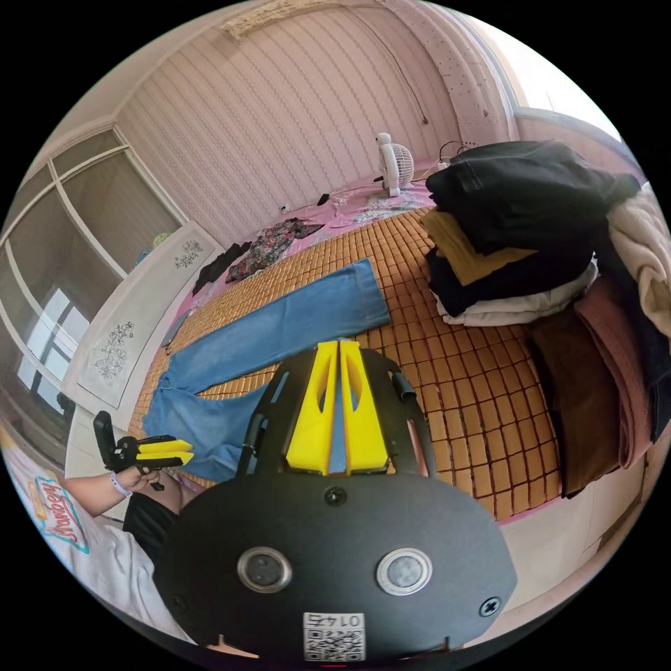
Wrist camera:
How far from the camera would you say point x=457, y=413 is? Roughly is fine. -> approximately 0.23 m
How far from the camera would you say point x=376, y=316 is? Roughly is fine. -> approximately 0.37 m
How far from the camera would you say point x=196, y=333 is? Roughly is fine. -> approximately 0.80 m
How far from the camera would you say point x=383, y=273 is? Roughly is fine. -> approximately 0.46 m
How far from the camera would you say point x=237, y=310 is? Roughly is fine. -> approximately 0.72 m
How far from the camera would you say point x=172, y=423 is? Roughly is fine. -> approximately 0.47 m
